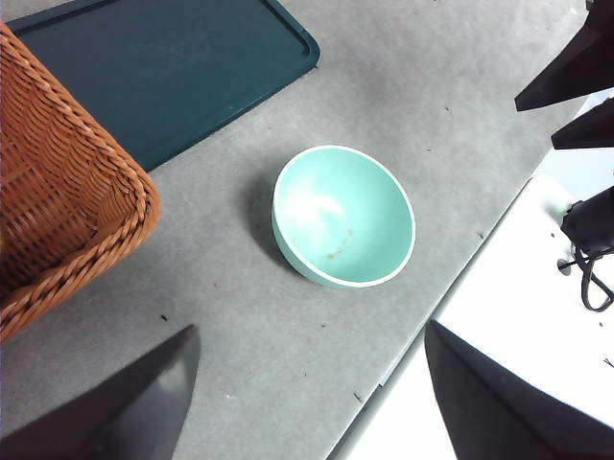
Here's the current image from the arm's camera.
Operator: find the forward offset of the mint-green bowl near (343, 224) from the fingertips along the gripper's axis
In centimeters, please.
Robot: Close to 27.0 centimeters.
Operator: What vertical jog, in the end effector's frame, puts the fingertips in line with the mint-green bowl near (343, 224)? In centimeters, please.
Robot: Move 6.3 centimeters down.
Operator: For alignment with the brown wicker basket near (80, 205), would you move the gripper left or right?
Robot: My answer: left.
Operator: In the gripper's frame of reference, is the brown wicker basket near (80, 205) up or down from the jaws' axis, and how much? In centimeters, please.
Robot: Move the gripper 2.0 centimeters down.
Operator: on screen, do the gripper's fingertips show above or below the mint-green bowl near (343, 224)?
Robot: The gripper's fingertips appear below the mint-green bowl near (343, 224) in the frame.
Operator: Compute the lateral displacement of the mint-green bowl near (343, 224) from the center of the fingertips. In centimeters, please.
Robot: Approximately 2.6 centimeters to the right.
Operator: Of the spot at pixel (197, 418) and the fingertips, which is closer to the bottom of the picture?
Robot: The spot at pixel (197, 418) is nearer the bottom of the picture than the fingertips.
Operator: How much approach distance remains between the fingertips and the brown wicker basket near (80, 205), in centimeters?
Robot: 19.0 centimeters.
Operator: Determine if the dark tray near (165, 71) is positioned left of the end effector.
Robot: yes
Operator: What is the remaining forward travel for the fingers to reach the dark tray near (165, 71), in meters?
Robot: 0.308 meters.
